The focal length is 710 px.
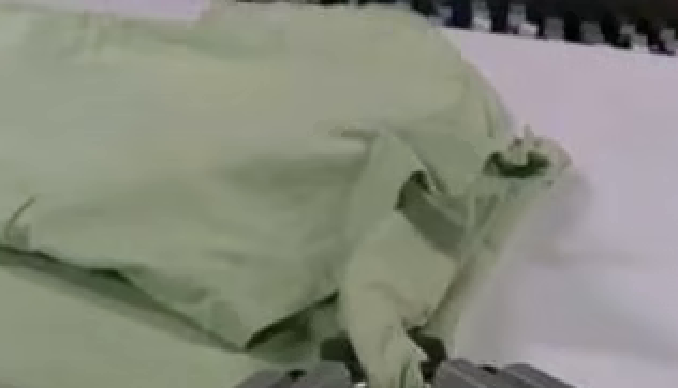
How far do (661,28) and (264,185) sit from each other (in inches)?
48.13

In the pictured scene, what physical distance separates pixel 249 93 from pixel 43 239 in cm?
15.5

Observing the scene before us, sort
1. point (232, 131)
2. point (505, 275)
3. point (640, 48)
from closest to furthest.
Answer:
1. point (505, 275)
2. point (232, 131)
3. point (640, 48)

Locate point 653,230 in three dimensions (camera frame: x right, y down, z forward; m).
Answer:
(0.138, 0.016, 0.305)

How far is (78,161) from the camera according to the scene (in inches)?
12.67

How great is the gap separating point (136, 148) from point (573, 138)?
22.7 centimetres

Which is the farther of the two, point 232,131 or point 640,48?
point 640,48

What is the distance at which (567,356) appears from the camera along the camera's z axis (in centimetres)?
23.4

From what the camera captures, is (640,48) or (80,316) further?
(640,48)

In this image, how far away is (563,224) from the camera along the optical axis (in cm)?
30.8

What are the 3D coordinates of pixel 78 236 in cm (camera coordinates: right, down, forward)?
(-9.8, 1.6, 27.1)

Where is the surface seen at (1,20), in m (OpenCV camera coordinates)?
(-0.212, -0.109, 0.454)

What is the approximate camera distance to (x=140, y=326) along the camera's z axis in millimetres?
245

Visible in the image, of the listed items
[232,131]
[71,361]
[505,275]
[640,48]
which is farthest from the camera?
[640,48]

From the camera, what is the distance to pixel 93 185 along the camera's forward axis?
0.990ft

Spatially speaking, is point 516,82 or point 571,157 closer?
point 571,157

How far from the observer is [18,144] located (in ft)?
1.11

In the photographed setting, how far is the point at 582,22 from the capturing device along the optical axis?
1.36 meters

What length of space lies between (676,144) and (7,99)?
0.36 m

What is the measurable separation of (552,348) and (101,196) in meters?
0.19

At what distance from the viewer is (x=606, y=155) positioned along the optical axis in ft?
1.20

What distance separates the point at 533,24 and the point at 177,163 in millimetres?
1140

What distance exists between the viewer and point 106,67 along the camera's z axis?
0.41 metres
